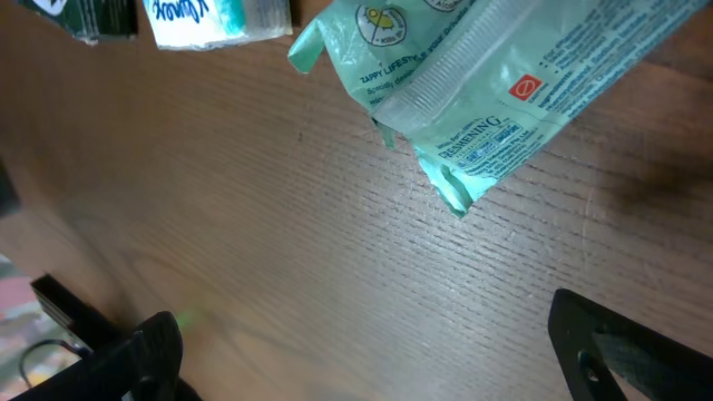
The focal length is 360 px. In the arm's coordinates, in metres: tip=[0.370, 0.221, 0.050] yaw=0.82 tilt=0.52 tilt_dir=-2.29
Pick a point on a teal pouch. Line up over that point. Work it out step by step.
Teal pouch: pixel (471, 74)
Spot straight below the gripper: (431, 229)
Gap right in the image ~ 0.017 m
Gap up in the image ~ 0.064 m
Image right, in the arm's axes = (cos(yaw), sin(yaw)) = (cos(0.82), sin(0.82)) = (0.682, 0.731)
Image up, in the arm's axes = (-sin(yaw), cos(yaw)) = (-0.731, 0.682)
Move = gap right * image right + gap up * image up = 0.017 * (0.682, 0.731) + 0.064 * (-0.731, 0.682) = (-0.035, 0.056) m
Target = tip + move = (0.370, 0.221) + (-0.035, 0.056) = (0.335, 0.277) m
Distance to move = sqrt((-0.035)**2 + 0.056**2) = 0.066 m
Lined up already (within 0.02 m)? 0.066 >= 0.02, so no
